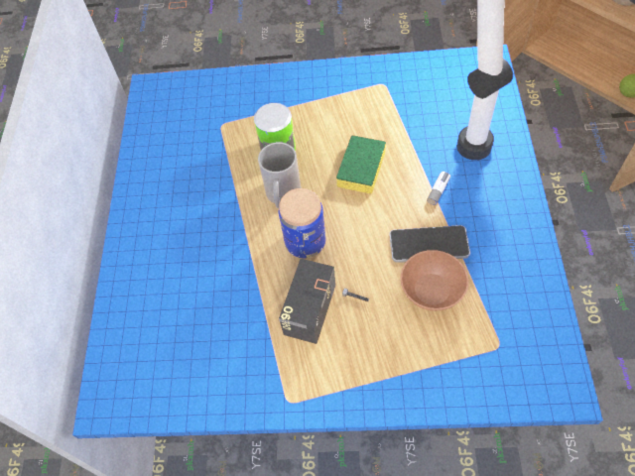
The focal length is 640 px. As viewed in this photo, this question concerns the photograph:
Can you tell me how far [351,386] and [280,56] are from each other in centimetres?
158.7

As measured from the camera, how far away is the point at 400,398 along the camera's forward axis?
1.077 meters

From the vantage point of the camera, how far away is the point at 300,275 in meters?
1.117

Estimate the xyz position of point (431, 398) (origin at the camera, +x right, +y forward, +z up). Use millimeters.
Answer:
(187, 1074, -265)

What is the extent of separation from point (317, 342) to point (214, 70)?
0.725 meters

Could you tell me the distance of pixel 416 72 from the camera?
145.0 cm

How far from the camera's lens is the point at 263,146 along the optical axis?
130.1cm

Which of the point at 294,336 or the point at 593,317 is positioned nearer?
the point at 294,336

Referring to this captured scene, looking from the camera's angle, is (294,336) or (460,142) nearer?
(294,336)

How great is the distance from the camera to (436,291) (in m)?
1.165

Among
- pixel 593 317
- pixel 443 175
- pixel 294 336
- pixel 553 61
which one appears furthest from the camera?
pixel 553 61

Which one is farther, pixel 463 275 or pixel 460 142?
pixel 460 142

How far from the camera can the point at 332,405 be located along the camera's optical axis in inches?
42.38

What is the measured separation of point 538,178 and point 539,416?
0.474m

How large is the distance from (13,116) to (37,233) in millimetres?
198

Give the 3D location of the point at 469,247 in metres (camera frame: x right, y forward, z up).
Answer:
(0.283, 1.215, -0.018)

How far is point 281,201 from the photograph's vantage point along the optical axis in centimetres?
113.5

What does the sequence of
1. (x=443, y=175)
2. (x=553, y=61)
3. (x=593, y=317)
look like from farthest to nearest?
(x=553, y=61) > (x=593, y=317) > (x=443, y=175)

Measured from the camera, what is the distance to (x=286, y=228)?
1141 millimetres

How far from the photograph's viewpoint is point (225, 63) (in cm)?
236.4

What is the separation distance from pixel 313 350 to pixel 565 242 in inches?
42.19

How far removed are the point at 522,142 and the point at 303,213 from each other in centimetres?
51.3

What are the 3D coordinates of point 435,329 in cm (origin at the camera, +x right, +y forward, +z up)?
(20.4, 113.2, -16.0)
